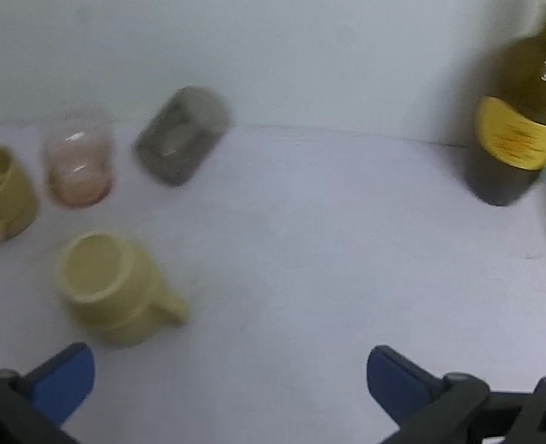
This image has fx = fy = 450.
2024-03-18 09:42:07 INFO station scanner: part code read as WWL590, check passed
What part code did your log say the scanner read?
The scanner read the part code WWL590.
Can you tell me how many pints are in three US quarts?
Six pints.
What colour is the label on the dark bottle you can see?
The label on the bottle is yellow.
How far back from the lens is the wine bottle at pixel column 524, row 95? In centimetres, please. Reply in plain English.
Estimated at 31.3 cm.
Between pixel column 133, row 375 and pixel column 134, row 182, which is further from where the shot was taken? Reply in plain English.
Pixel column 134, row 182, it's more distant.
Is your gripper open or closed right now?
My gripper is open.
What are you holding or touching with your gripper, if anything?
I'm not holding or touching anything.
